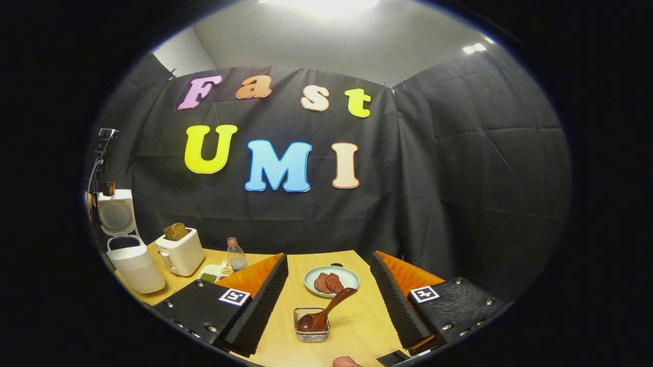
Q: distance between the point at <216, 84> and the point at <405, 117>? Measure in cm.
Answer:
136.7 cm.
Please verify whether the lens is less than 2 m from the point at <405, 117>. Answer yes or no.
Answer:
Yes.
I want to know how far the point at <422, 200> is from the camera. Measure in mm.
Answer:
843 mm.
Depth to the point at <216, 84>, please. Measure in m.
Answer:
0.679 m.
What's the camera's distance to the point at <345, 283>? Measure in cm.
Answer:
49.6 cm.
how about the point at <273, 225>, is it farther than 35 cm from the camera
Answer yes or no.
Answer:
Yes.
